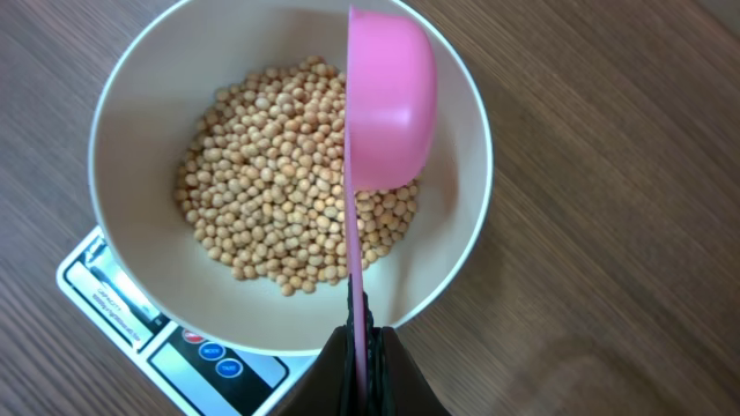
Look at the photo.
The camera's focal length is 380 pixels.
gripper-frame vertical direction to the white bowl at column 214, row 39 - up
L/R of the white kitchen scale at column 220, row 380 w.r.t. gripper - left
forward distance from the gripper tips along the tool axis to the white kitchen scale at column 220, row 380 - 0.085 metres
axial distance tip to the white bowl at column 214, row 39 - 0.129 metres
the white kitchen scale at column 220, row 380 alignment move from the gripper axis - left by 0.086 metres and down by 0.113 metres
